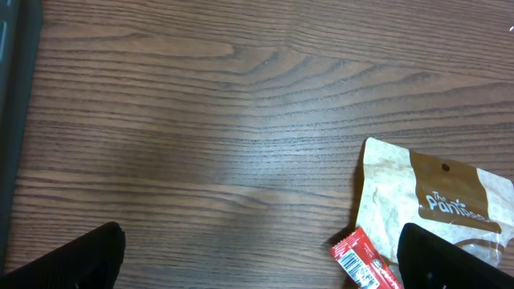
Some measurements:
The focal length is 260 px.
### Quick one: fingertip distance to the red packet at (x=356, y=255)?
15.2 cm

